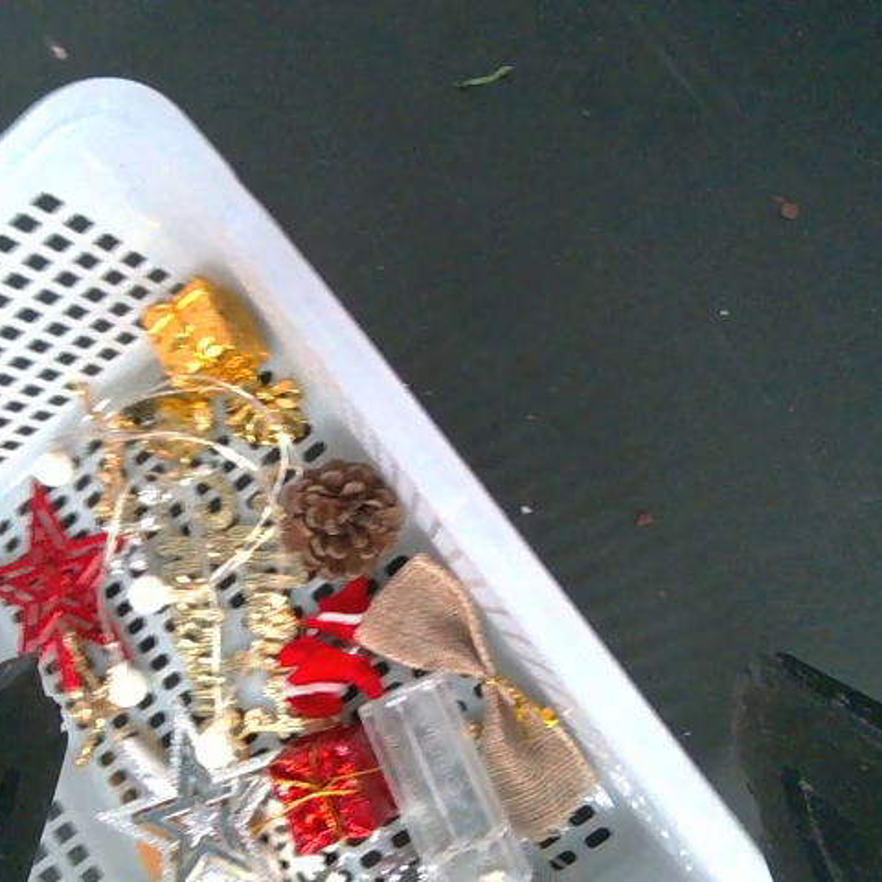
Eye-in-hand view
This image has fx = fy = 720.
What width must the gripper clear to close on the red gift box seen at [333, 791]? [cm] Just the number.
3.5
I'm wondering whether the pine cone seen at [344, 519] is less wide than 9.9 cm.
Yes
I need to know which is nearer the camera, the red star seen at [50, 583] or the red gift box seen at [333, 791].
red gift box
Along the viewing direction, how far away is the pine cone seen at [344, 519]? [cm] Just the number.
26.0
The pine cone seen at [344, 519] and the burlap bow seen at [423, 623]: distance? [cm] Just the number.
5.1
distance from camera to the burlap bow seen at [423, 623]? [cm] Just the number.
27.0
